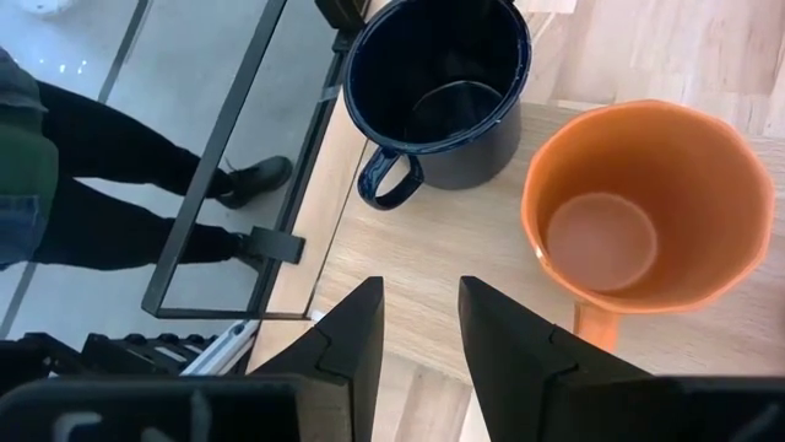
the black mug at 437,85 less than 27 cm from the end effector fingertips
yes
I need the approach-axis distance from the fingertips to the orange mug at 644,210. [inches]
4.7 in more.
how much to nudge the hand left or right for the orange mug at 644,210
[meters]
Should be 0.137 m right.
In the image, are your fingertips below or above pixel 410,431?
The fingertips appear above pixel 410,431 in the image.
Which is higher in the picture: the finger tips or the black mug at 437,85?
In the picture, the black mug at 437,85 appears higher than the finger tips.
